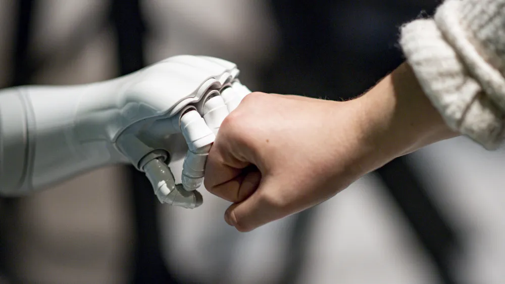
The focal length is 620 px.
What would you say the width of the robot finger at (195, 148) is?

15mm

